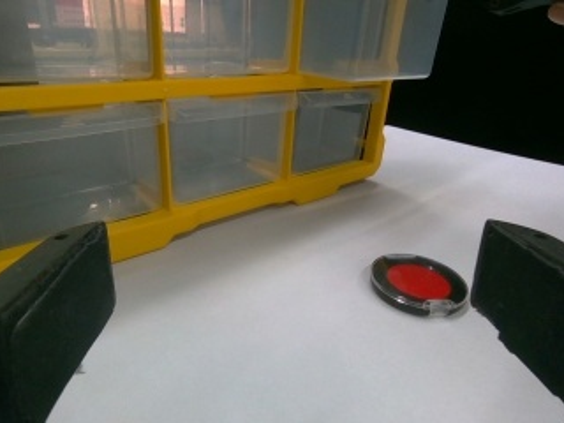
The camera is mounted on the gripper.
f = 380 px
Where in the image can you see the organizer? Answer: column 145, row 89
Work out how far the disc is from the camera's viewpoint. Answer: 25.7 centimetres or so.
